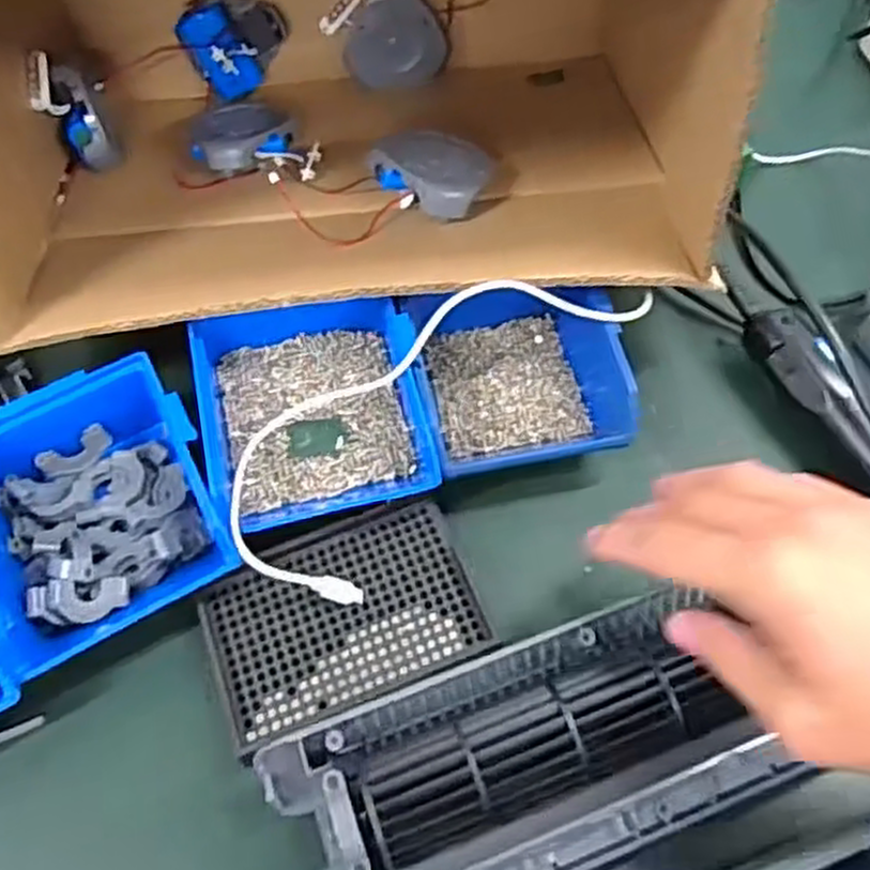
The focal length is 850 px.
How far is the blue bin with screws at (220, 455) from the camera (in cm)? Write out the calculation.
Opposite edges: (200, 432), (418, 388)
True span ≈ 12.5 cm
Span in pixels = √((418 − 200)² + (432 − 388)²) = 222 px
Distance = focal length × true span ÷ span in pixels = 850 × 12.5 ÷ 222 = 47.9 cm
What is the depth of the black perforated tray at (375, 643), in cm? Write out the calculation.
Opposite edges: (215, 681), (463, 566)
True span ≈ 13.8 cm
Span in pixels = √((463 − 215)² + (681 − 566)²) = 273 px
Distance = focal length × true span ÷ span in pixels = 850 × 13.8 ÷ 273 = 43.0 cm
